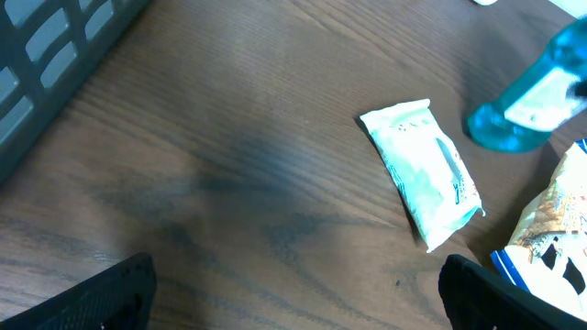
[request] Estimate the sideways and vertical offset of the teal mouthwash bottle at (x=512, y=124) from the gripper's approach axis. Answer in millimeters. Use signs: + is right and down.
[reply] 219, 21
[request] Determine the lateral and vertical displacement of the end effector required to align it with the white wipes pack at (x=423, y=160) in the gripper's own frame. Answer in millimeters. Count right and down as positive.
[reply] 103, 29
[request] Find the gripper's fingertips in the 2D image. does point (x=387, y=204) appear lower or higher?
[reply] higher
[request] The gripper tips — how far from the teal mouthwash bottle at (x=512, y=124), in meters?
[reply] 0.307
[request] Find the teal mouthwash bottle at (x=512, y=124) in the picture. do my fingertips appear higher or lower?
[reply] lower
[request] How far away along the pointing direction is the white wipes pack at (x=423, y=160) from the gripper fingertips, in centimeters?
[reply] 14.5
